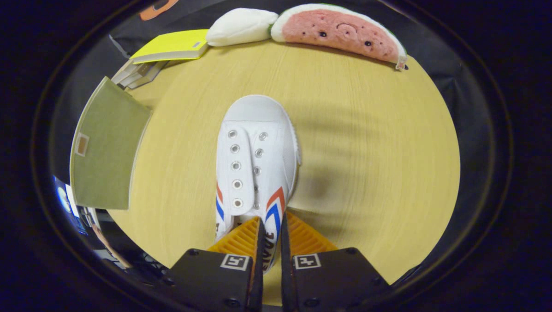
Would you say the desk near x=365, y=138 or the spot at x=259, y=173 is farther from the camera? Use a full sentence.
Of the desk near x=365, y=138 and the spot at x=259, y=173, the one sitting further away is the desk near x=365, y=138.
How far from the camera would you say the spot at x=204, y=106 is? Roughly is fine. Use a full sentence.
From the viewpoint of this photo, the spot at x=204, y=106 is 22 cm away.
Compare the depth of the spot at x=182, y=154 and the spot at x=322, y=159. Which is farther? Use a full sentence.
Of the spot at x=182, y=154 and the spot at x=322, y=159, the one farther from the camera is the spot at x=182, y=154.
How far into the scene is the spot at x=275, y=47, counting from the camera? Roughly is fine. Use a full sentence.
The distance between the lens and the spot at x=275, y=47 is 25 cm.
